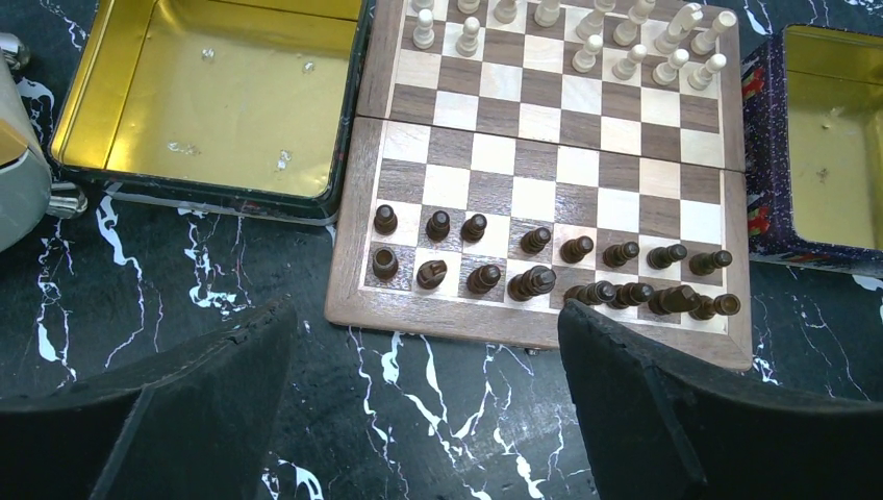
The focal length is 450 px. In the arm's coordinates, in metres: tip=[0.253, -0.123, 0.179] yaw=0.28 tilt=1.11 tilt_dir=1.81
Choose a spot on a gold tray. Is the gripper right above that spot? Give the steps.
Gold tray: pixel (203, 103)
Spot straight below the gripper: (408, 334)
Gap right in the image ≈ -0.154 m
Gap up in the image ≈ 0.168 m
Image right, in the arm's axes = (cos(yaw), sin(yaw)) = (cos(0.28), sin(0.28)) = (0.961, 0.276)
Image up, in the arm's axes = (-sin(yaw), cos(yaw)) = (-0.276, 0.961)
Move = gap right * image right + gap up * image up = -0.154 * (0.961, 0.276) + 0.168 * (-0.276, 0.961) = (-0.194, 0.119) m
Goal = tip + move = (0.253, -0.123) + (-0.194, 0.119) = (0.059, -0.004) m
Length of the move = sqrt((-0.194)^2 + 0.119^2) = 0.228 m
Lined up (within 0.02 m)? 0.228 >= 0.02, so no
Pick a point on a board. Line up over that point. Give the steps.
Board: pixel (596, 182)
Spot straight below the gripper: (408, 334)
Gap right in the image ≈ 0.131 m
Gap up in the image ≈ 0.106 m
Image right, in the arm's axes = (cos(yaw), sin(yaw)) = (cos(0.28), sin(0.28)) = (0.961, 0.276)
Image up, in the arm's axes = (-sin(yaw), cos(yaw)) = (-0.276, 0.961)
Move = gap right * image right + gap up * image up = 0.131 * (0.961, 0.276) + 0.106 * (-0.276, 0.961) = (0.097, 0.138) m
Goal = tip + move = (0.253, -0.123) + (0.097, 0.138) = (0.350, 0.015) m
Length of the move = sqrt(0.097^2 + 0.138^2) = 0.169 m
Lined up before moving (within 0.02 m)? 0.169 >= 0.02, so no
